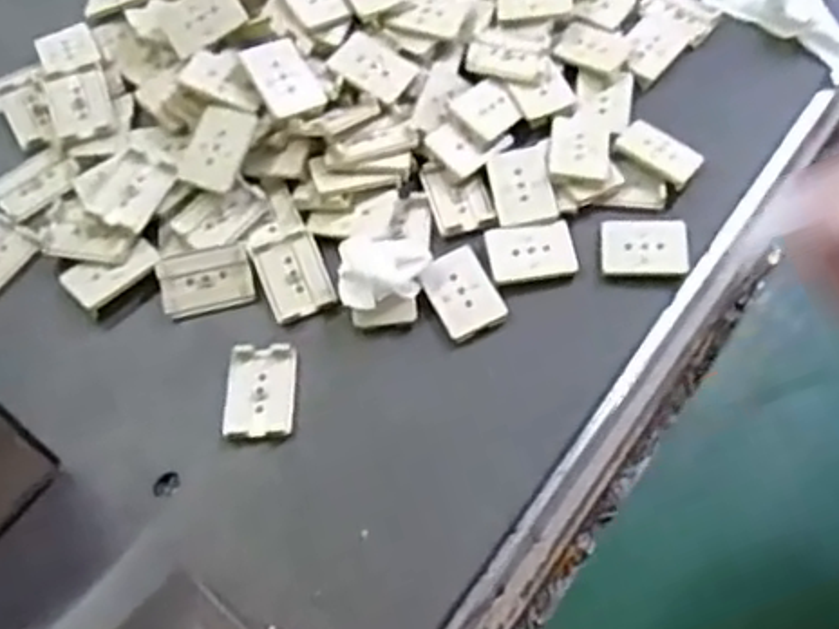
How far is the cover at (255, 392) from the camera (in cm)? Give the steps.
Edges: (259, 347), (259, 441)
Real size ≈ 3.8 cm
Size in pixels = 441 - 347 = 94 px
Focal length ≈ 1010 px
Distance from the camera = focal length · real size / size in pixels = 1010 · 3.8 / 94 = 40.8 cm
